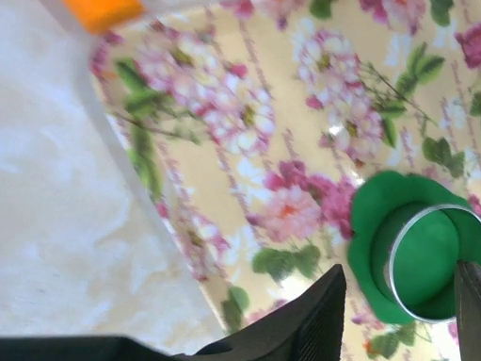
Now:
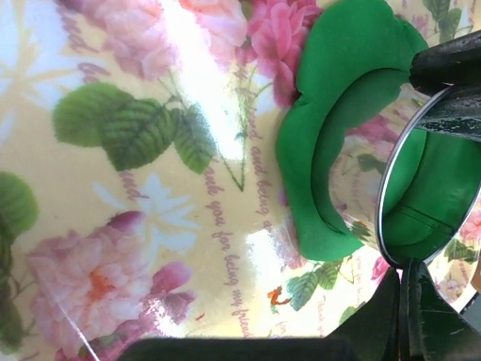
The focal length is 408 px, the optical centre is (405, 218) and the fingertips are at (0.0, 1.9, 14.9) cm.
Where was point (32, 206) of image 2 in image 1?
[248, 300]
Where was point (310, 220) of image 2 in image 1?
[377, 298]
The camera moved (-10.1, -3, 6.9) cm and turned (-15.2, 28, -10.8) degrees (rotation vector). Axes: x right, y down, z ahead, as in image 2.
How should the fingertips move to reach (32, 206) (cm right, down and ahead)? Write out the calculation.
In image 1: (248, 300)
Lens distortion: small
With the camera's turn undone = (248, 300) rotated by (15.2, -28, 10.8) degrees = (-69, 132)
Disparity in x = -69 - 32 = -101 px
Pixels from centre = -69 - 405 = -474 px
Depth = (focal length * move right - pixels from centre * move ahead) / disparity = (408 * (-10.1) - (-474) * 6.9) / (-101) = (-4120.8 - (-3270.6)) / (-101) = -850.2 / (-101) = 8.4 cm
Right of the camera = (x - centre x) * depth / focal length = (32 - 405) * 8.4 / 408 = -7.7 cm
Down from the camera = (y - centre y) * depth / focal length = (206 - 218) * 8.4 / 408 = -0.2 cm
From the fingertips = (right, down, depth) - fingertips = (-7.7, -0.2, 8.4) - (0.0, 1.9, 14.9) = (-7.7, -2.1, -6.5) cm
Between the fingers? no
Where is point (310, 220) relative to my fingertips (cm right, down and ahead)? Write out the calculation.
In image 1: (377, 298)
Lens distortion: small
With the camera's turn undone = (377, 298) rotated by (15.2, -28, 10.8) degrees = (146, 162)
Disparity in x = 146 - 310 = -164 px
Pixels from centre = 146 - 405 = -259 px
Depth = (focal length * move right - pixels from centre * move ahead) / disparity = (408 * (-10.1) - (-259) * 6.9) / (-164) = (-4120.8 - (-1787.1)) / (-164) = -2333.7 / (-164) = 14.2 cm
Right of the camera = (x - centre x) * depth / focal length = (310 - 405) * 14.2 / 408 = -3.3 cm
Down from the camera = (y - centre y) * depth / focal length = (220 - 218) * 14.2 / 408 = 0.1 cm
From the fingertips = (right, down, depth) - fingertips = (-3.3, 0.1, 14.2) - (0.0, 1.9, 14.9) = (-3.3, -1.8, -0.7) cm
Between the fingers? maybe
